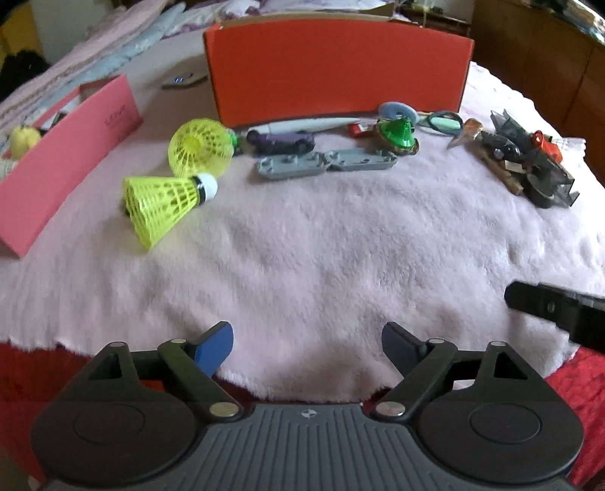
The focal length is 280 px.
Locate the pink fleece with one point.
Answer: 321,246
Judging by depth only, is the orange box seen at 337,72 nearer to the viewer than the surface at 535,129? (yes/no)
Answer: yes
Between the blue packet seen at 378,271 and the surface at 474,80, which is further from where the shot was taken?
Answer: There isn't a blue packet in this view.
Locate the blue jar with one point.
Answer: This image doesn't seem to have a blue jar in it.
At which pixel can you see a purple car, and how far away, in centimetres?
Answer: 282,142, 27.0 cm
